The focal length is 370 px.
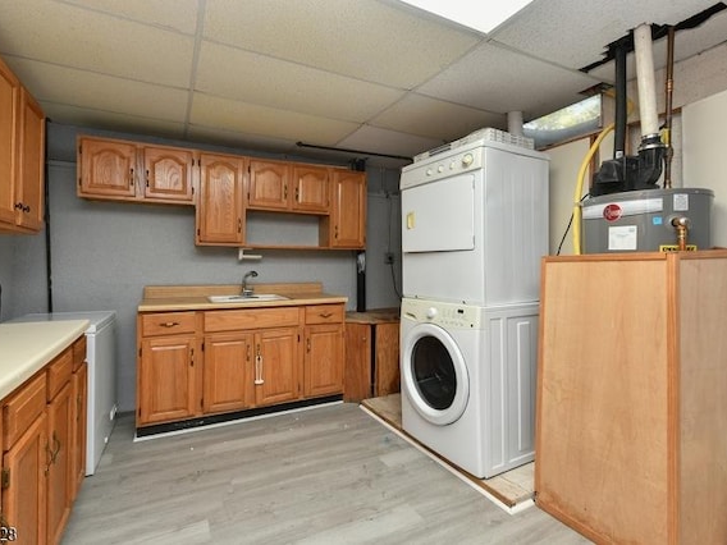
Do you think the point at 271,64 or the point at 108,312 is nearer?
the point at 271,64

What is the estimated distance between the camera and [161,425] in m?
2.60

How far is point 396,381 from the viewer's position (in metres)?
3.37

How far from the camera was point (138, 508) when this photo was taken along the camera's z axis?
5.92ft

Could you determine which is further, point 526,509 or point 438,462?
point 438,462

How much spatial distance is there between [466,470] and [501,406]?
16.3 inches

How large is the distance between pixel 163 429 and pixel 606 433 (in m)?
2.71

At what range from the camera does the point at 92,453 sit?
2.06 meters

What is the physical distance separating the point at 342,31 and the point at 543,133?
6.73 feet

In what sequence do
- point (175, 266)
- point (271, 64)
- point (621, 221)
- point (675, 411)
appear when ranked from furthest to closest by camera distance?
1. point (175, 266)
2. point (271, 64)
3. point (621, 221)
4. point (675, 411)

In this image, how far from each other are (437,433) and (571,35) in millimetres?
2257

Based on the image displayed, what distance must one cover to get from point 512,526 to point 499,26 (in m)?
2.30

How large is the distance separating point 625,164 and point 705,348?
2.89ft

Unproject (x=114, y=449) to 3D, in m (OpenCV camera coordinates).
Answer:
(-1.62, 1.15, 2.36)

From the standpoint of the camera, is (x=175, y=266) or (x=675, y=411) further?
(x=175, y=266)

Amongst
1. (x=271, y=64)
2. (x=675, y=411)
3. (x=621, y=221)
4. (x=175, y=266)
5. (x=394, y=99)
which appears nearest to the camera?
(x=675, y=411)

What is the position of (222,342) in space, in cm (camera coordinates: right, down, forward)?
(-107, 53, 276)

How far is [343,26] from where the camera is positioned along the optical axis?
5.53 ft

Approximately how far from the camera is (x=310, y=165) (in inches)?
132

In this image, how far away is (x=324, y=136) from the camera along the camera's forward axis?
10.2 ft

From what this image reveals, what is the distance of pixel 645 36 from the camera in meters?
1.74

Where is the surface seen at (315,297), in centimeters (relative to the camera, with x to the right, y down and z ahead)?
(-44, 23, 335)

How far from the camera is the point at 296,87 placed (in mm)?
2262
